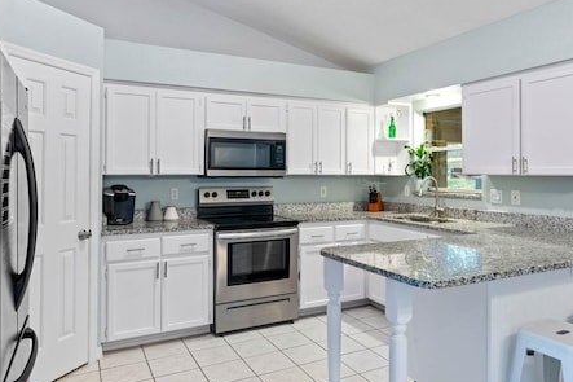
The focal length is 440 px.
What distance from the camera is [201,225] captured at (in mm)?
3530

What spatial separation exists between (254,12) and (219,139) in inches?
49.4

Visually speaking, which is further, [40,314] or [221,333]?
[221,333]

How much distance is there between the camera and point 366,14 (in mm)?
3552

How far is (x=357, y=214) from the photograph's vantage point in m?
4.29

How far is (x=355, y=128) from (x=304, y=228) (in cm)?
121

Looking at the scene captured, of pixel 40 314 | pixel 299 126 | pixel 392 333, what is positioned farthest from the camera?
pixel 299 126

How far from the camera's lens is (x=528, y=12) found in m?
2.85

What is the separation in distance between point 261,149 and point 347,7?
1.41 metres

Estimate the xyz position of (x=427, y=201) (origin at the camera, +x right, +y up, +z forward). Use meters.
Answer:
(1.40, -0.10, 4.26)

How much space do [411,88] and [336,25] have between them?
893 millimetres

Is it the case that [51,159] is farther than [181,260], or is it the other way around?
[181,260]

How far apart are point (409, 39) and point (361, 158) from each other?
1.24 m

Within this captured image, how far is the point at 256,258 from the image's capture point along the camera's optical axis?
144 inches

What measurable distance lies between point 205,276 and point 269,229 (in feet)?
2.07

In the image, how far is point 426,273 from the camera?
172cm

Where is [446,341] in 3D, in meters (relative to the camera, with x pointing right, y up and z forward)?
(0.84, -0.78, 2.25)

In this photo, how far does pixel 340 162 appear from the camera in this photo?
14.2 feet

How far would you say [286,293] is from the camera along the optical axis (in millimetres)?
3773

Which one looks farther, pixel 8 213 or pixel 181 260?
pixel 181 260

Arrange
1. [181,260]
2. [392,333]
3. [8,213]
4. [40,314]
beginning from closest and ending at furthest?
[8,213] → [392,333] → [40,314] → [181,260]

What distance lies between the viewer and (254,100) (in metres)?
3.97

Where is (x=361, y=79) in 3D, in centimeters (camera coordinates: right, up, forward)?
(77, 114, 441)
